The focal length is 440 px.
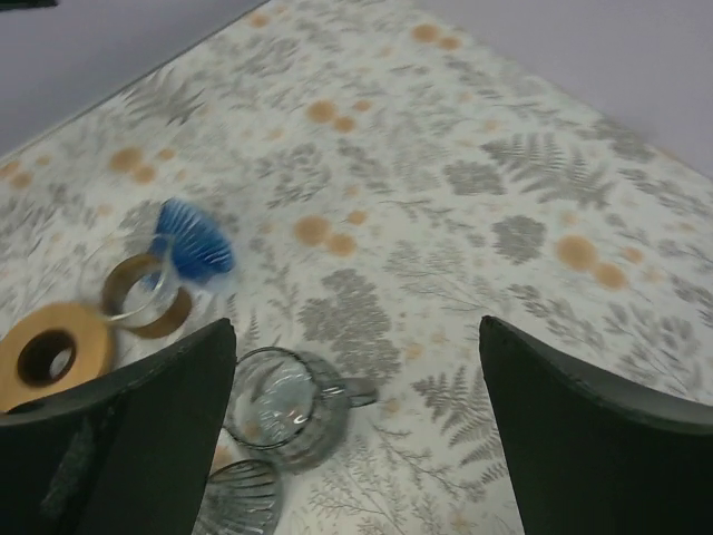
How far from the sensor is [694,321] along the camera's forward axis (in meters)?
0.42

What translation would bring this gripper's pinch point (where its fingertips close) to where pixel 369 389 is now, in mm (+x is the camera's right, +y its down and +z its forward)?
(10, 93, 269)

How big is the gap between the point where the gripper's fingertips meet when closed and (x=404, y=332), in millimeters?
296

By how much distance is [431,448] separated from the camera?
15.41 inches

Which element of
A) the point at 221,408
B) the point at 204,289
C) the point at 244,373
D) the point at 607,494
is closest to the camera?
the point at 607,494

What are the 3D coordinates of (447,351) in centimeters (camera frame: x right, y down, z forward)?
(8.5, 7.8, 42.8)

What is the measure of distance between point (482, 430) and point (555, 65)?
454 mm

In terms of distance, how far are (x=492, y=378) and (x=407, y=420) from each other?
289 millimetres

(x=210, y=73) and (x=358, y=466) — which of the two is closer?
(x=358, y=466)

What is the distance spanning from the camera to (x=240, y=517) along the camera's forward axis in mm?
376

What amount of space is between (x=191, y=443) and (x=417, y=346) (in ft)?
1.12

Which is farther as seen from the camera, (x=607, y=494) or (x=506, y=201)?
(x=506, y=201)

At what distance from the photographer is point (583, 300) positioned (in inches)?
17.23

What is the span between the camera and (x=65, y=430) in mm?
63

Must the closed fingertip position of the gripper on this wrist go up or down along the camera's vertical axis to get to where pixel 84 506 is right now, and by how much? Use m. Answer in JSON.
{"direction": "down", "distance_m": 0.017}

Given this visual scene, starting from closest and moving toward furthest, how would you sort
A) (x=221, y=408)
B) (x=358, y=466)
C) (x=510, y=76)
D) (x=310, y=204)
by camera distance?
1. (x=221, y=408)
2. (x=358, y=466)
3. (x=310, y=204)
4. (x=510, y=76)

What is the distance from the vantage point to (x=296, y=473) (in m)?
0.39

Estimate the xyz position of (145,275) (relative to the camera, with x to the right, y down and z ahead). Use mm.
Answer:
(-190, 3, 383)

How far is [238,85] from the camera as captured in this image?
0.61m

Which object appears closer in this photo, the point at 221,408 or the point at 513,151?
the point at 221,408

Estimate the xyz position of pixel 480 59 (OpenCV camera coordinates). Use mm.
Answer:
(164, -291, 594)

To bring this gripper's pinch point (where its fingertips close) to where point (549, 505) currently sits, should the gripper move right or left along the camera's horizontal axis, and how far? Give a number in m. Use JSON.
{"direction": "right", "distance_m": 0.043}

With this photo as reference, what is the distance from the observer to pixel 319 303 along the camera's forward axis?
46.0 cm

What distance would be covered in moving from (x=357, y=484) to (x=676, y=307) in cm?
35.3

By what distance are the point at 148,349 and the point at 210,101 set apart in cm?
35.1

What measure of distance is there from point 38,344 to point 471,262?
459 mm

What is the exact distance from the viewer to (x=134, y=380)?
0.293 ft
